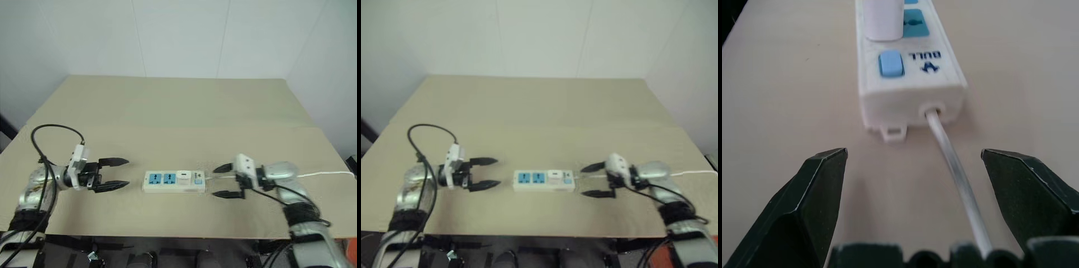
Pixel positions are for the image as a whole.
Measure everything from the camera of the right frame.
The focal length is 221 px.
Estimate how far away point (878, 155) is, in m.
0.130
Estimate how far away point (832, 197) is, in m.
0.080
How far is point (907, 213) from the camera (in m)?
0.112
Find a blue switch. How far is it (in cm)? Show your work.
Location: (890, 62)
Edge pixels: (879, 66), (902, 62)
Apparent size = √((902 − 879)² + (66 − 62)²) = 23 px
True size ≈ 1.3 cm
Depth = focal length × true size ÷ apparent size = 221 × 1.3 ÷ 23 = 12.5 cm
